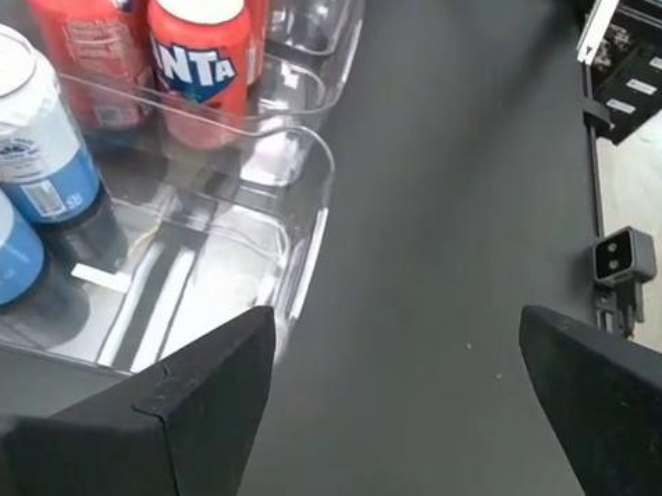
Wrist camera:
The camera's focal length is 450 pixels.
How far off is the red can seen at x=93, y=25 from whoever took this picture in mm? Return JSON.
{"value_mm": 273}
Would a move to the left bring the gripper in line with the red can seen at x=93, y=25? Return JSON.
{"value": true}
